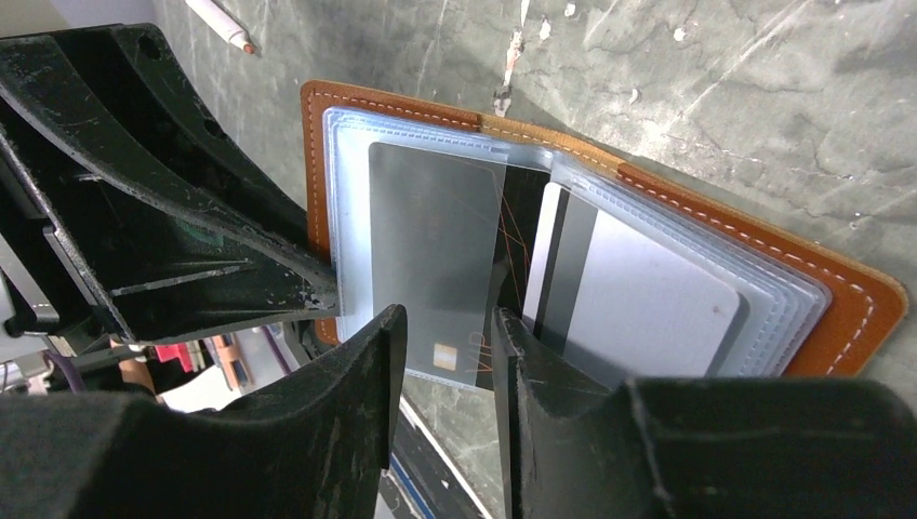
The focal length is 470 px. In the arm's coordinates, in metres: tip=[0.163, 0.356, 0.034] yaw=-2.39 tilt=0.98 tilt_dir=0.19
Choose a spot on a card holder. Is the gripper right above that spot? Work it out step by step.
Card holder: at (867, 307)
Going straight down, the gripper lands at: (461, 311)
Gap right in the picture ≈ 0.094 m
Gap up in the picture ≈ 0.036 m
Picture right, in the arm's axes = (cos(yaw), sin(yaw)) = (cos(-2.39), sin(-2.39)) = (-0.731, -0.683)
Picture up, in the arm's axes = (-sin(yaw), cos(yaw)) = (0.683, -0.731)
Move = gap right · picture right + gap up · picture up = 0.094 · (-0.731, -0.683) + 0.036 · (0.683, -0.731) = (-0.044, -0.091) m
Goal = tip + move = (0.163, 0.356) + (-0.044, -0.091) = (0.119, 0.265) m
Distance to move = √((-0.044)² + (-0.091)²) = 0.101 m
Lined up (within 0.02 m)? 0.101 ≥ 0.02, so no
